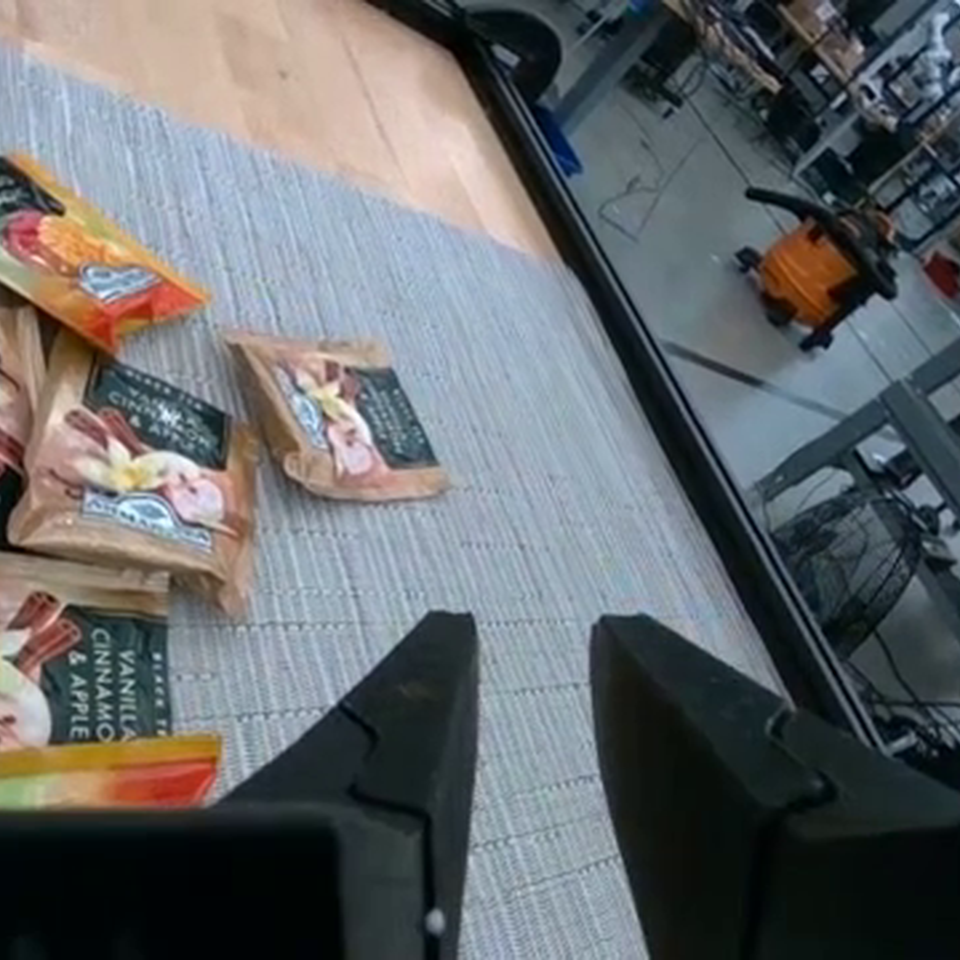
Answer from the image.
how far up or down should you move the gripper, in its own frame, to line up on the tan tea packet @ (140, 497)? down by 0.025 metres
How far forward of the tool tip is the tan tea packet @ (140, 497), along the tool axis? ~0.109 metres
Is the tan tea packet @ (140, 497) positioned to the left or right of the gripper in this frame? left
